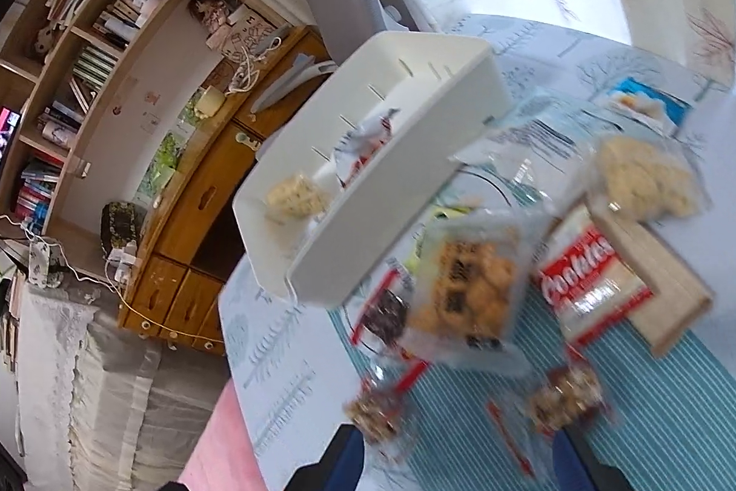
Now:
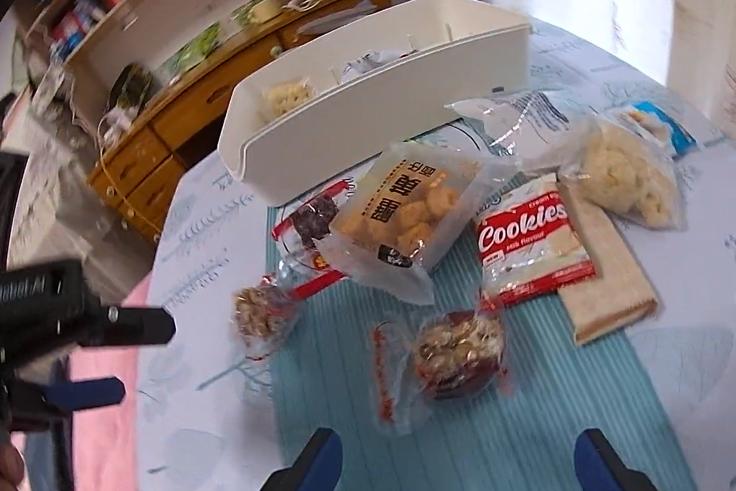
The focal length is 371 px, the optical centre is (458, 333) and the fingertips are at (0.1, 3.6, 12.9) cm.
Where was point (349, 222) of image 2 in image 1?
[425, 318]
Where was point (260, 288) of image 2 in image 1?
[366, 397]
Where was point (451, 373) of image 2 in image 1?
[567, 423]
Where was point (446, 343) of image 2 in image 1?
[556, 403]
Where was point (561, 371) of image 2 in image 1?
[649, 383]
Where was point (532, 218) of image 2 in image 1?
[582, 259]
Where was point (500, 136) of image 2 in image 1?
[515, 174]
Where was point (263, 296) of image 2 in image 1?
[373, 404]
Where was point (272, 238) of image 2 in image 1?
[350, 343]
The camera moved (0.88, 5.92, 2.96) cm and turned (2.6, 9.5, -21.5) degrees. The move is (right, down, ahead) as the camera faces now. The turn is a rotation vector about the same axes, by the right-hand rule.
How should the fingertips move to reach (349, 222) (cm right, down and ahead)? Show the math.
In image 1: (425, 318)
Lens distortion: too large to triangulate
Depth ~ 23.2 cm
Right of the camera ~ -7.2 cm
Down from the camera ~ -7.4 cm
From the fingertips = (right, down, depth) - fingertips = (-7.2, -7.4, 23.2) - (0.1, 3.6, 12.9) = (-7.3, -11.0, 10.3) cm
Between the fingers? no
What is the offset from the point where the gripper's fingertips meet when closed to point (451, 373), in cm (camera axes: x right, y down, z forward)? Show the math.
In image 1: (567, 423)
Lens distortion: too large to triangulate
Depth ~ 18.8 cm
Right of the camera = (x - centre x) * depth / focal length = (451 - 458) * 18.8 / 371 = -0.4 cm
Down from the camera = (y - centre y) * depth / focal length = (373 - 333) * 18.8 / 371 = 2.0 cm
From the fingertips = (right, down, depth) - fingertips = (-0.4, 2.0, 18.8) - (0.1, 3.6, 12.9) = (-0.5, -1.6, 5.9) cm
Between the fingers? no
